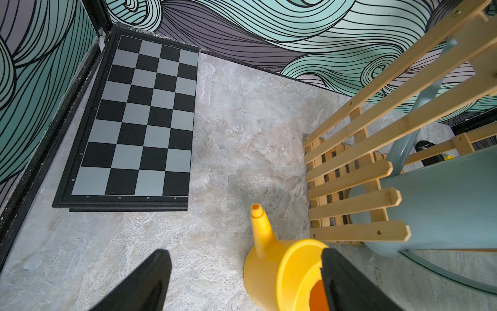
How far ahead, along the approach direction, is the yellow container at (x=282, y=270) from the gripper fingers? A rough figure will do.

About 6 cm

Lateral shift needed to align the end effector with the chessboard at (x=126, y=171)? A rough figure will do.

17 cm to the left

Left of the end effector or right of it, where's the yellow container?

Right

How far ahead of your fingertips is the chessboard, counting only the way the gripper faces? A rough figure will do.

About 15 cm

Which way in the onboard image, up or down, gets the tool pointing at the yellow container?

Down

